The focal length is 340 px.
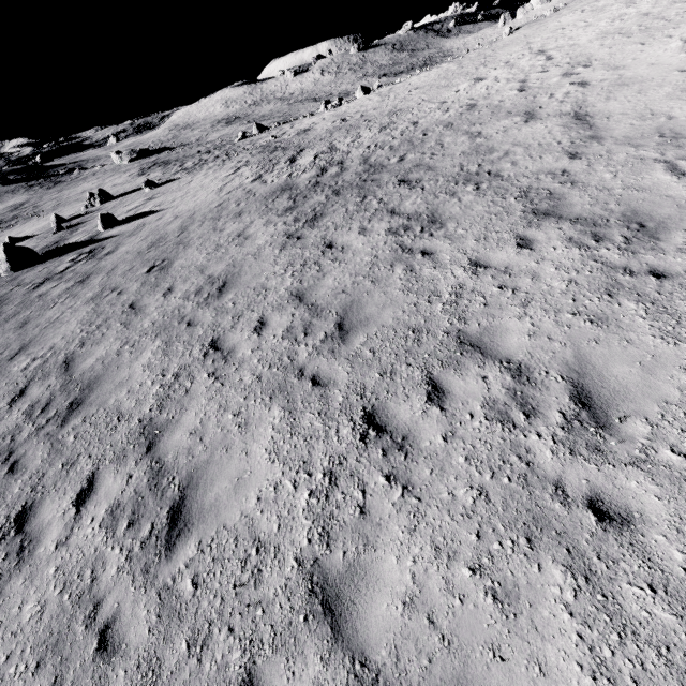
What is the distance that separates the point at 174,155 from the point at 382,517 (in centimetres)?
6396

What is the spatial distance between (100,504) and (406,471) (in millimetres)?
4758

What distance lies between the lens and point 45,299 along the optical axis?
11.6m

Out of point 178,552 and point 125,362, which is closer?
point 178,552

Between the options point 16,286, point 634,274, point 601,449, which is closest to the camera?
point 601,449

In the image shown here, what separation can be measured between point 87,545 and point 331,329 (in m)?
5.06

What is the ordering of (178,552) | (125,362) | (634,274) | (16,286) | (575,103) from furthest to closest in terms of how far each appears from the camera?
(16,286)
(575,103)
(125,362)
(634,274)
(178,552)

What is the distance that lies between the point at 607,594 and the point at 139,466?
631 centimetres

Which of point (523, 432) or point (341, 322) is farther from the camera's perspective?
point (341, 322)

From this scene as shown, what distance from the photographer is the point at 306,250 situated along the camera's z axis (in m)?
9.60

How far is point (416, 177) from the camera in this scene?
37.1ft

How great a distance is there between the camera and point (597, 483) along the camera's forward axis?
384cm

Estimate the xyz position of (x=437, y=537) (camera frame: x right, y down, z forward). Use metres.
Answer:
(1.07, 2.20, 3.88)

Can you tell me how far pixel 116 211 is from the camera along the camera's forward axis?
73.4 feet

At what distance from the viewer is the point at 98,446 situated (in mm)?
6195

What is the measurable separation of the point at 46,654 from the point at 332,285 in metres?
7.15

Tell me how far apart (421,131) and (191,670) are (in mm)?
18301

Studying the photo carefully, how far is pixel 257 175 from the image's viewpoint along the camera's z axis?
18.5 metres

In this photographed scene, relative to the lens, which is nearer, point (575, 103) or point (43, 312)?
point (43, 312)

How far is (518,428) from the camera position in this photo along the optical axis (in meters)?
4.54

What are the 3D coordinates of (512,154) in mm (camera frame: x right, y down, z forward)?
(5092, -5639, 10281)

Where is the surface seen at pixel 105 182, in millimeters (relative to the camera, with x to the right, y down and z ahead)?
(-30910, -20863, 44656)

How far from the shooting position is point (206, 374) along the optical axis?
6.79 metres
